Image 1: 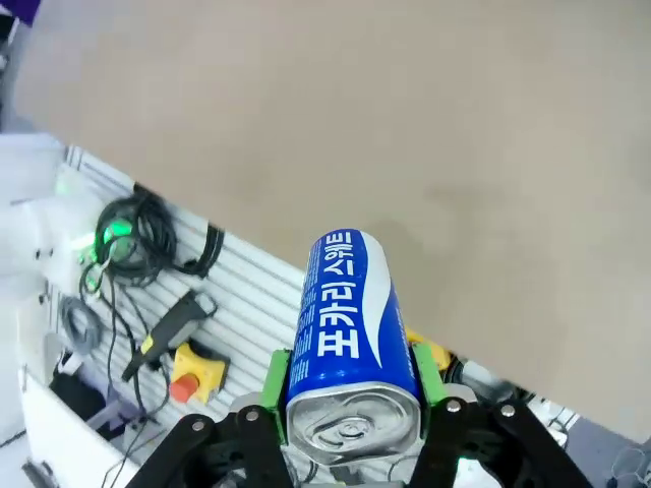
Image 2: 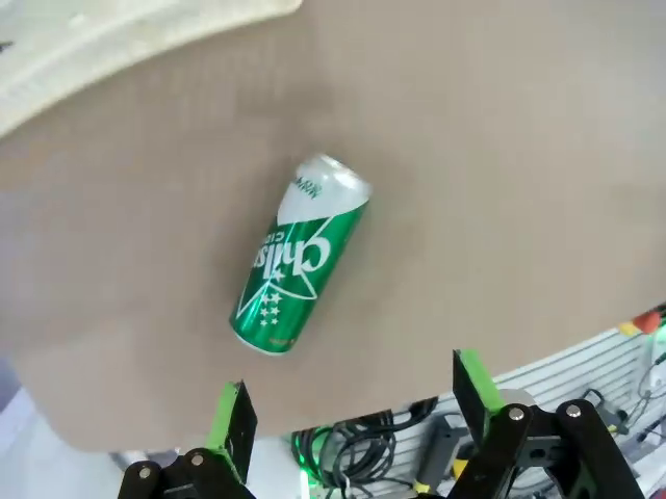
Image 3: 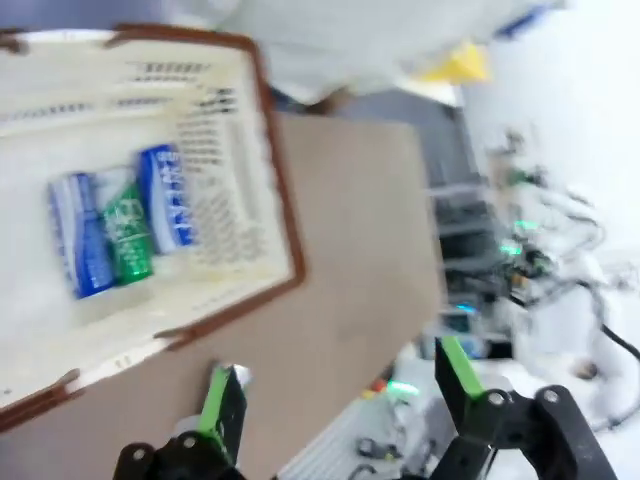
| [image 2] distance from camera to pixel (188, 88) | 24.0 centimeters |
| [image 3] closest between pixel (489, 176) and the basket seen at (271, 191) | The basket seen at (271, 191) |
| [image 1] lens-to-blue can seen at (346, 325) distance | 12.5 centimeters |
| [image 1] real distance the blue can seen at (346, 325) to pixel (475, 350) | 29.3 centimeters |
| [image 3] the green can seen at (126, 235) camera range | 35.9 centimeters |
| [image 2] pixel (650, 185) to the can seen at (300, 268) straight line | 37.8 centimeters |
